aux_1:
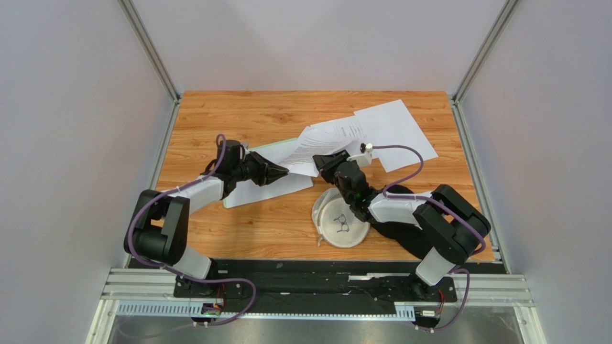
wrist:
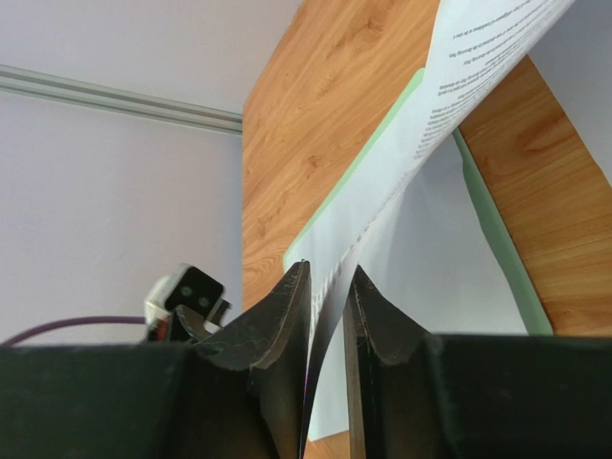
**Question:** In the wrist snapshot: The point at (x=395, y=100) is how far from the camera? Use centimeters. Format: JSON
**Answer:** {"value_cm": 34.1}

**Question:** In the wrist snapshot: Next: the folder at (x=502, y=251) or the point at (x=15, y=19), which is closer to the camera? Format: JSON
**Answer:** {"value": "folder at (x=502, y=251)"}

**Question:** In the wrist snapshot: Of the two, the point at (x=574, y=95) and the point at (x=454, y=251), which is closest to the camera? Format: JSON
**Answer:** {"value": "point at (x=574, y=95)"}

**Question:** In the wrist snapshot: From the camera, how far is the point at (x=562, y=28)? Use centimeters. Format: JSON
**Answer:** {"value_cm": 20.7}

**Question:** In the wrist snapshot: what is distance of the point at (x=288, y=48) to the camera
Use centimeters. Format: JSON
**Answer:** {"value_cm": 58.7}

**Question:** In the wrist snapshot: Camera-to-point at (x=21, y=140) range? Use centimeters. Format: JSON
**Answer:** {"value_cm": 66.9}

